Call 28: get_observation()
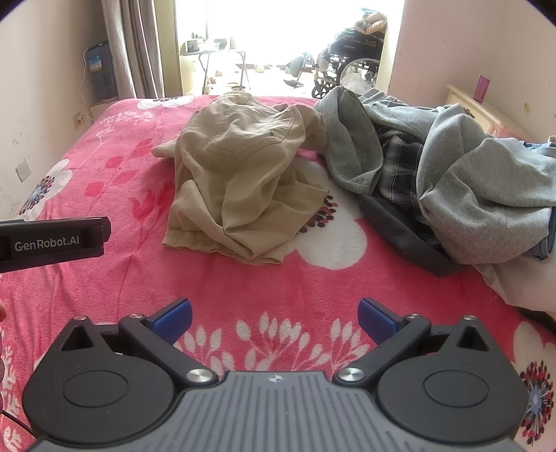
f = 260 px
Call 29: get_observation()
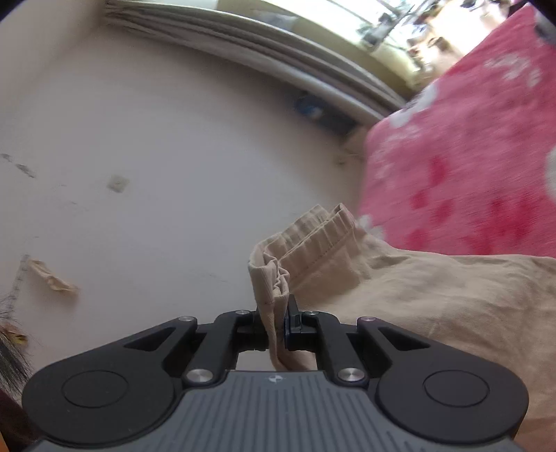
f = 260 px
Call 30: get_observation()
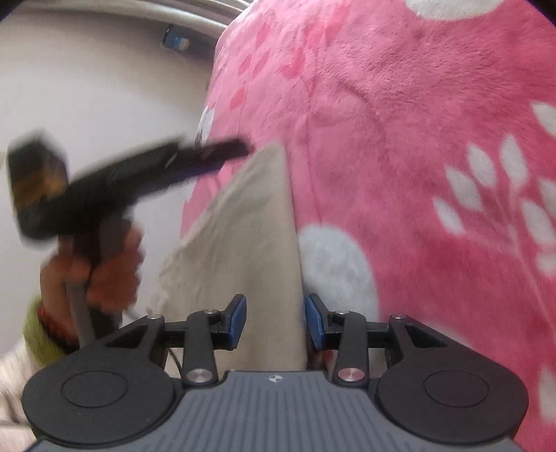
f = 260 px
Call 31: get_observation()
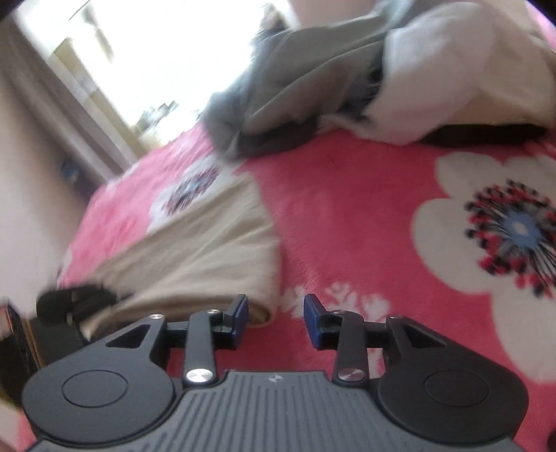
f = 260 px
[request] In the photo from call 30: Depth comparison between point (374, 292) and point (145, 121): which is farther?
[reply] point (145, 121)
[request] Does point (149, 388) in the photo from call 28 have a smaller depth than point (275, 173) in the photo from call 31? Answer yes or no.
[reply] Yes
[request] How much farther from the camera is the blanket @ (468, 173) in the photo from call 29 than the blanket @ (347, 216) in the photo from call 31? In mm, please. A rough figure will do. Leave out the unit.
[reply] 55
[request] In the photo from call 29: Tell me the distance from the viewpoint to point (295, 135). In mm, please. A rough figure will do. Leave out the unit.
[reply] 1492
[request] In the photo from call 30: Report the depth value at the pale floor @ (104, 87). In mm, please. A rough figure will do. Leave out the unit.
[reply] 952
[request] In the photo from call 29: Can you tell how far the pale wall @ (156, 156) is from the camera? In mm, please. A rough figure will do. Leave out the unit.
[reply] 1175
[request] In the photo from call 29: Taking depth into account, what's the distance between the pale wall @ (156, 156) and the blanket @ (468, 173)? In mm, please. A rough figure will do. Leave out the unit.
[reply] 1306
